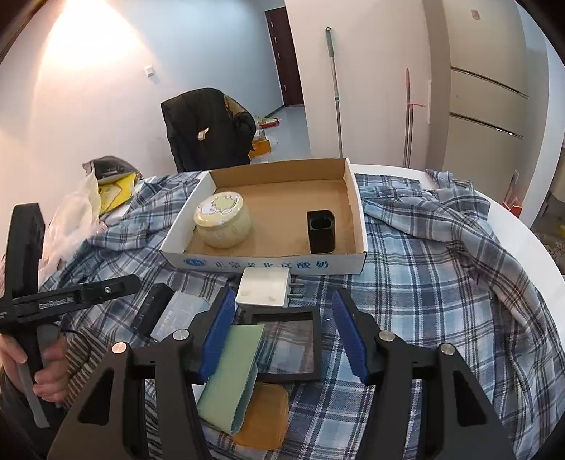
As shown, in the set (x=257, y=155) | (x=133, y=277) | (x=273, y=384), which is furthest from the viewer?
(x=257, y=155)

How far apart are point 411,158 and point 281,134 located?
1.764 metres

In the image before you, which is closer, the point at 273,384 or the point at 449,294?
the point at 273,384

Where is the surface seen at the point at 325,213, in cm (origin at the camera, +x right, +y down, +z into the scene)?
(4.7, -1.8, 23.8)

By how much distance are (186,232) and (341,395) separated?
0.279 meters

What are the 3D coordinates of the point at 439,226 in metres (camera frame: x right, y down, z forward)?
(0.184, -0.005, 0.210)

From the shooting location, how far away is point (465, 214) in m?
0.223

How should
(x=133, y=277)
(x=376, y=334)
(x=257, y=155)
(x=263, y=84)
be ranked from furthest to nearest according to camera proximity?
1. (x=263, y=84)
2. (x=257, y=155)
3. (x=133, y=277)
4. (x=376, y=334)

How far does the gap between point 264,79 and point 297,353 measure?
4039 mm

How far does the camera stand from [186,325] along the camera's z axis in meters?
0.185

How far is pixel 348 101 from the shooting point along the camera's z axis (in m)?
1.313

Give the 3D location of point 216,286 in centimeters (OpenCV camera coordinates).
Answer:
(-7.4, 6.4, 23.4)

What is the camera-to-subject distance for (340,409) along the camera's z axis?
129 mm

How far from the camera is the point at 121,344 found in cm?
6.0

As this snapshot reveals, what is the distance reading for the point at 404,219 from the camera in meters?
0.258

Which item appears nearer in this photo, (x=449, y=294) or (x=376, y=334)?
(x=376, y=334)

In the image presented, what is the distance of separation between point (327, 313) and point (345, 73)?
1555 millimetres

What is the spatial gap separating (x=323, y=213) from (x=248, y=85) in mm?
3404

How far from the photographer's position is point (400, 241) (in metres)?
0.245

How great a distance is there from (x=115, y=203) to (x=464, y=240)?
0.650 metres

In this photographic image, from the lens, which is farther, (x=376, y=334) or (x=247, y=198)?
(x=247, y=198)

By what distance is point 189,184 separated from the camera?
0.418 m

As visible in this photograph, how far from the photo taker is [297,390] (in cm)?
14.8
